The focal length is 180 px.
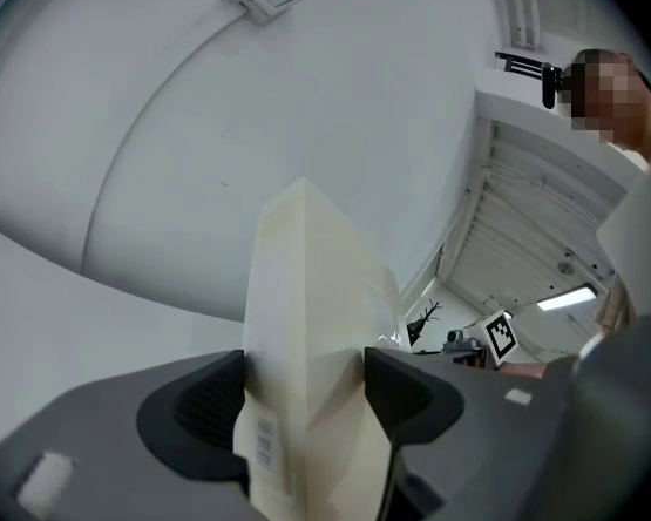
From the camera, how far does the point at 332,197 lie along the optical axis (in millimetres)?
441

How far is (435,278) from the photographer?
527.1 centimetres

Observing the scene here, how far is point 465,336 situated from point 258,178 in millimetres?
439

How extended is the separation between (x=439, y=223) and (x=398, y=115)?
1.213 m

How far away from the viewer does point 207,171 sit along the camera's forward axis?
0.760 feet

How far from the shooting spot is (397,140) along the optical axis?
1.602 feet

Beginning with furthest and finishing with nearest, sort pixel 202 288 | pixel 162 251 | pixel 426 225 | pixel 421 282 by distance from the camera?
pixel 421 282
pixel 426 225
pixel 202 288
pixel 162 251

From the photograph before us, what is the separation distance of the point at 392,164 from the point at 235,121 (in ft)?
1.597

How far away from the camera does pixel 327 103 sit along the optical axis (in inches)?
11.74

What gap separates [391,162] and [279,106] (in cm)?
40.3

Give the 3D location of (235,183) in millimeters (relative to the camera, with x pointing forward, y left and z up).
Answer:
(273, 155, 136)

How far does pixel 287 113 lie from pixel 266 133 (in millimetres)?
57

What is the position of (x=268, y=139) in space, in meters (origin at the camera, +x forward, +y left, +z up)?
(0.269, 0.098, 0.216)

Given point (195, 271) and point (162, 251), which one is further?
point (195, 271)

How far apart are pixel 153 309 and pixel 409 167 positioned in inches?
33.00

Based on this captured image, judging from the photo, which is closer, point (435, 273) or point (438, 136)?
point (438, 136)

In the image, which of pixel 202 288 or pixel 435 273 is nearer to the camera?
pixel 202 288

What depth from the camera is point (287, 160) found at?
0.315 meters

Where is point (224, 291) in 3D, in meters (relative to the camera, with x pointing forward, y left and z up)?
(0.361, 0.228, -0.070)

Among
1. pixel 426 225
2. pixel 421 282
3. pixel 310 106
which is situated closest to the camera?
pixel 310 106

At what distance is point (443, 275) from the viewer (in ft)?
15.580

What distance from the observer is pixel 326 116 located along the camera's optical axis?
31.3 centimetres

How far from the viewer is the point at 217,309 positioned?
1.220 feet
